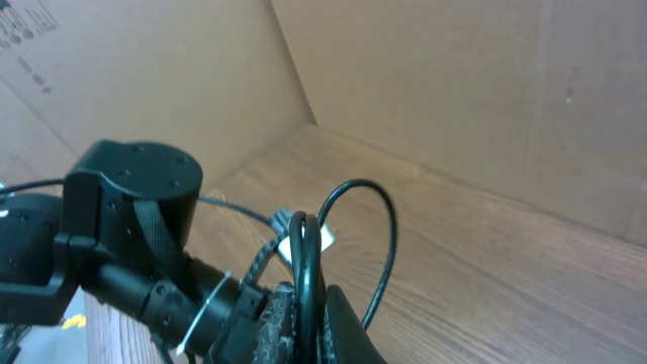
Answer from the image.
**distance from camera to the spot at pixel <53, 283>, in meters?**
0.201 m

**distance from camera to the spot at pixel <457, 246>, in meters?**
0.577 m

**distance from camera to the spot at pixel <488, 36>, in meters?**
0.476 m

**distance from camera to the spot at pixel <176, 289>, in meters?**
0.220 m

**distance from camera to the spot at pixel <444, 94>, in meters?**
0.602 m

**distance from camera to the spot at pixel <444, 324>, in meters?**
0.485 m

